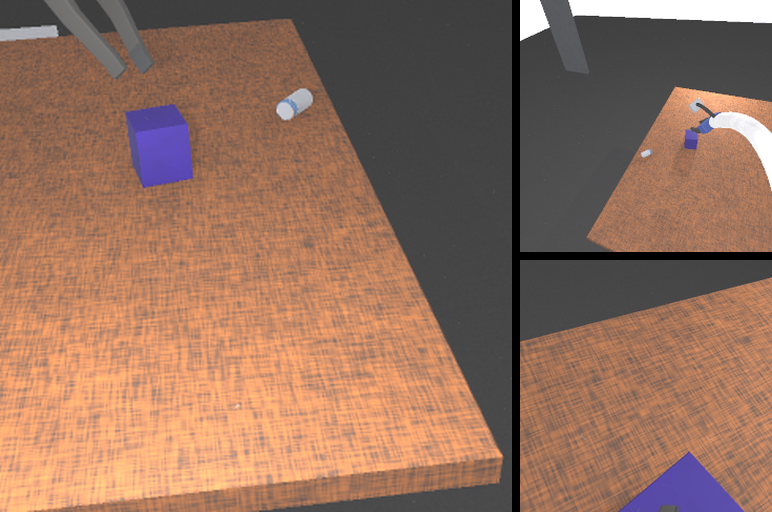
Please compare the box @ (697, 510) and the surface at (565, 364) and say which is nearer to the camera.
Answer: The box @ (697, 510)
Along the viewing direction, how far away is the surface at (695, 299)? [m]
Answer: ~0.390 meters
checking depth order, the surface at (737, 377) or the surface at (584, 486) nearer the camera?
Answer: The surface at (584, 486)
Guess how far the surface at (573, 353) is from the lens. [m]
Answer: ~0.331 meters
Camera distance of the surface at (717, 310)? [m]
Answer: ~0.384 meters
What depth does the camera see the surface at (700, 445) at? [m]
Answer: ~0.283 meters
